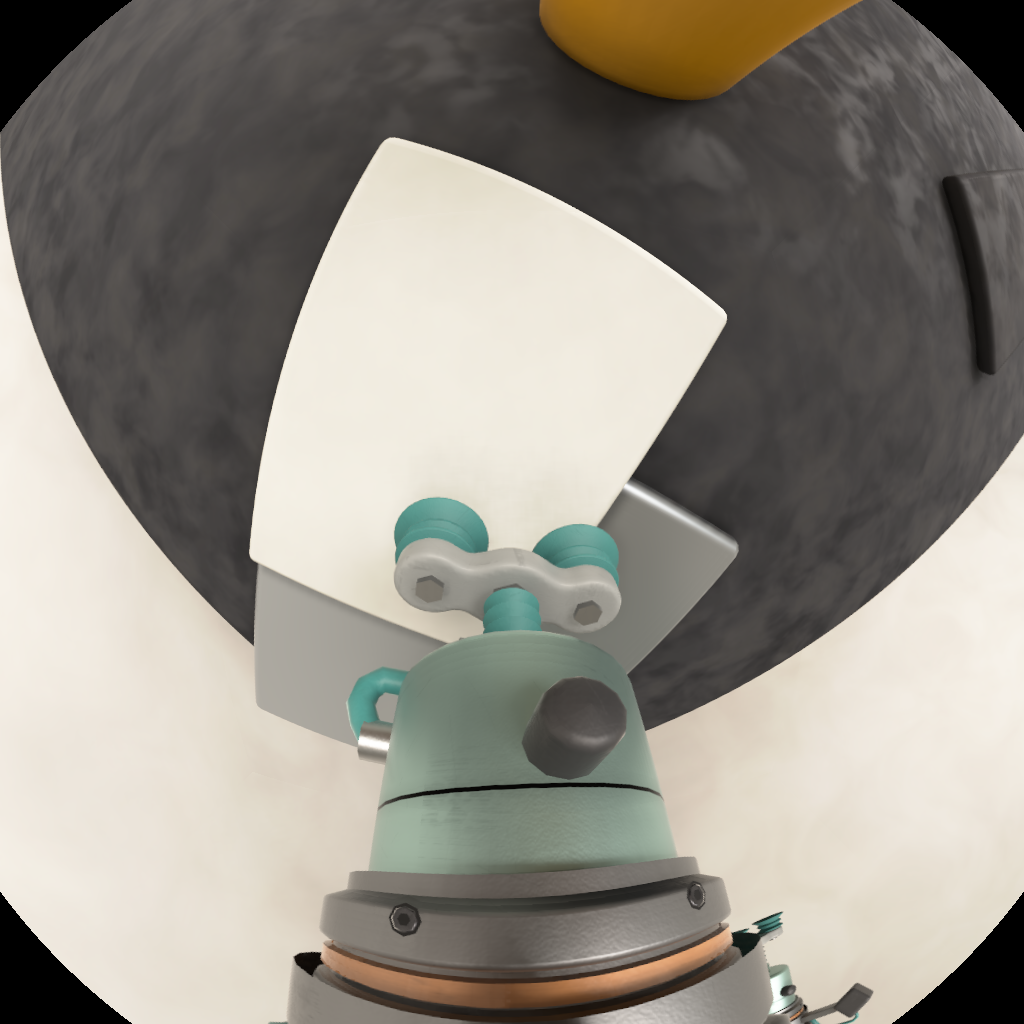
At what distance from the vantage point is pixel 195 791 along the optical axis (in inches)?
16.15

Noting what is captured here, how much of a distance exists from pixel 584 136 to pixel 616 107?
0.087 ft

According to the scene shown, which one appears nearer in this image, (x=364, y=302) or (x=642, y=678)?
(x=364, y=302)

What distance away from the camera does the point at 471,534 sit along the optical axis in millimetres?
125

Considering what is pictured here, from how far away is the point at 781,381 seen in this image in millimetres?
167

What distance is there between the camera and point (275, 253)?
131 millimetres

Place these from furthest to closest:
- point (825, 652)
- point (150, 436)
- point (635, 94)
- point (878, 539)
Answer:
point (825, 652) → point (878, 539) → point (150, 436) → point (635, 94)

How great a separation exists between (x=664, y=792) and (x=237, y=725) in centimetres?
152.8

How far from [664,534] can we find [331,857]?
3.264 feet

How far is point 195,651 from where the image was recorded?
59.2 centimetres

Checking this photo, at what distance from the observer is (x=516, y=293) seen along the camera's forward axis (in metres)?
0.126

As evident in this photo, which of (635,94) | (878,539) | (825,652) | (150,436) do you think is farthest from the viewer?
(825,652)

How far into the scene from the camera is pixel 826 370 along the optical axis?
0.162m

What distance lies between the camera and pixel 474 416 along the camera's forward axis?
0.148 m

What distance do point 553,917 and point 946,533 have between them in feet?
7.960

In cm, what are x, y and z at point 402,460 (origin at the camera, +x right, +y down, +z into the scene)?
(-4.6, -2.2, 15.6)

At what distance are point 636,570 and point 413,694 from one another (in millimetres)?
163

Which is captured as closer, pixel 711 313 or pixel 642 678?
pixel 711 313

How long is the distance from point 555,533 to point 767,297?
167mm

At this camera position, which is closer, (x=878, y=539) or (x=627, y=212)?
(x=627, y=212)

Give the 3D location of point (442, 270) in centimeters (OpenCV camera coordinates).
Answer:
(-2.5, -8.9, 12.0)

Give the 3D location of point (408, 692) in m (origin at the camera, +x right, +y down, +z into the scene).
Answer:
(-0.019, 0.033, 0.064)

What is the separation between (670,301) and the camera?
0.126m
